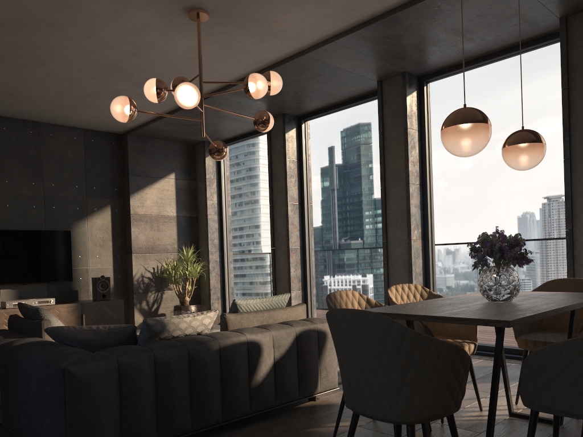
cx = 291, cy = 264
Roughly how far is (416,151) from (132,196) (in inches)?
171

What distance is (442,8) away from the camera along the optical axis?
4.04 m

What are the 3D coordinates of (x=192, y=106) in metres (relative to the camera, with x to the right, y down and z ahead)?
(-0.72, -1.15, 3.66)

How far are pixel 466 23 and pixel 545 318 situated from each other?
258cm

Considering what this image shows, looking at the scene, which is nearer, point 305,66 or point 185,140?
point 305,66

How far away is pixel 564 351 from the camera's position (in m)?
1.90

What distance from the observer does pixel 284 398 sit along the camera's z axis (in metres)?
3.32

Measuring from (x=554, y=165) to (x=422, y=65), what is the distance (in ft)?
5.53

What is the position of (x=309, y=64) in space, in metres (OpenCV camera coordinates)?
(0.18, -2.03, 5.10)

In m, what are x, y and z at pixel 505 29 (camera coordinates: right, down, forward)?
(1.90, -2.09, 4.46)

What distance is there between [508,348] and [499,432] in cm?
226

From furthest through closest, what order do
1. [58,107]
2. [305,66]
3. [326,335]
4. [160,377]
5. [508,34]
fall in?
[58,107] > [305,66] > [508,34] > [326,335] > [160,377]

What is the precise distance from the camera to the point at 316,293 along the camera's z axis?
6871 millimetres

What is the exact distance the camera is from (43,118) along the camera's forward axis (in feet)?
22.3

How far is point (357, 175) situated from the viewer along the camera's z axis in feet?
20.6

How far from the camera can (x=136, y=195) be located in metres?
7.68

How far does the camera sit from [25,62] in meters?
4.93

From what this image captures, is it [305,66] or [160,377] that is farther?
[305,66]

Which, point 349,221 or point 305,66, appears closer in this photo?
point 305,66

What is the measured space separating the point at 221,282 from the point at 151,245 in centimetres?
129

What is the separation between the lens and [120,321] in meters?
7.14

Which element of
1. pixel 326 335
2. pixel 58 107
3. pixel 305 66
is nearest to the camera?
pixel 326 335

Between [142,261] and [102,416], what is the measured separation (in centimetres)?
550
